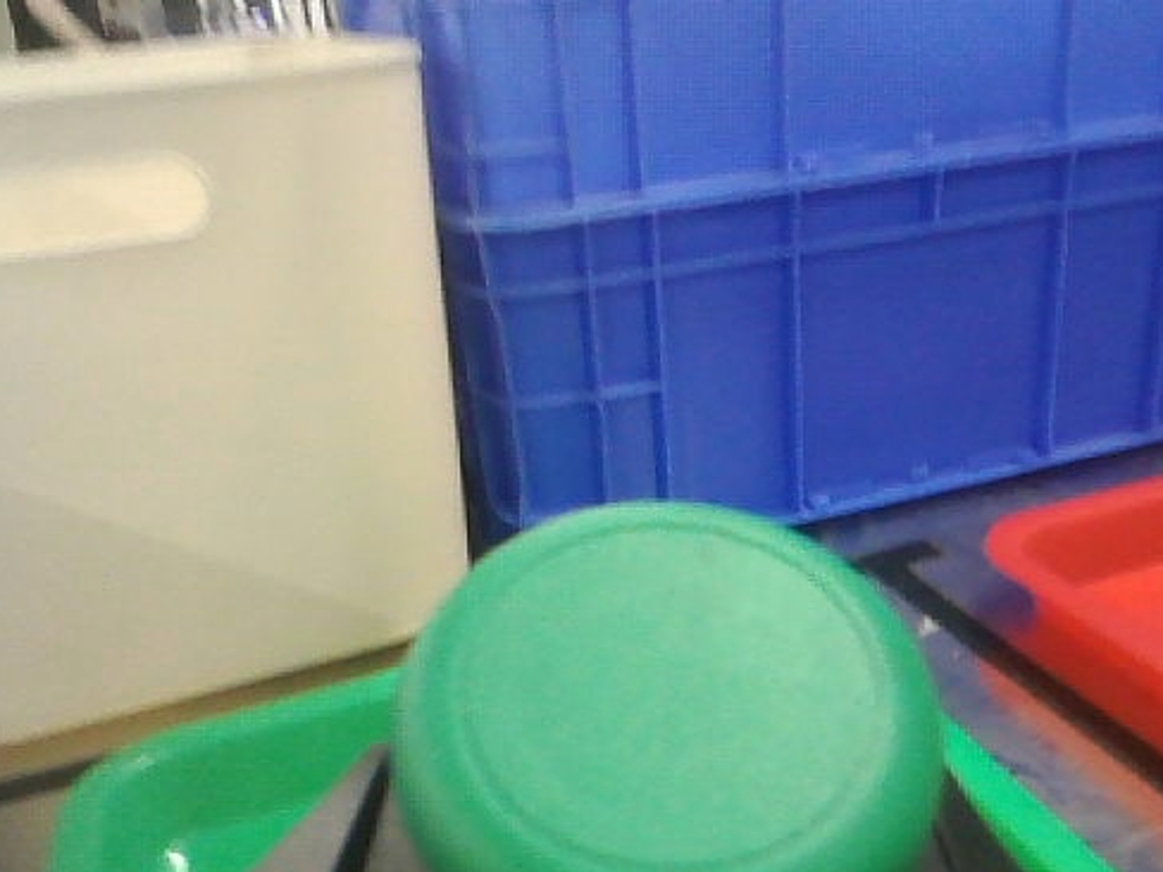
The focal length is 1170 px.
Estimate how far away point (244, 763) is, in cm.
38.8
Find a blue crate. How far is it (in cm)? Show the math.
Position in the image: (821, 346)
Edges: (868, 176), (911, 497)
Apparent size = sqrt((911 - 868)^2 + (497 - 176)^2) = 324 px
Real size ≈ 15.6 cm
Depth = focal length * real size / apparent size = 1170 * 15.6 / 324 = 56.3 cm
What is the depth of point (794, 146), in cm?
49.2
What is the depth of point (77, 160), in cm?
36.7
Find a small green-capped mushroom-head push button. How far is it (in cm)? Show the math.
Position in the image: (666, 737)
Edges: (396, 750), (937, 750)
Apparent size = 937 - 396 = 541 px
Real size ≈ 3.6 cm
Depth = focal length * real size / apparent size = 1170 * 3.6 / 541 = 7.8 cm
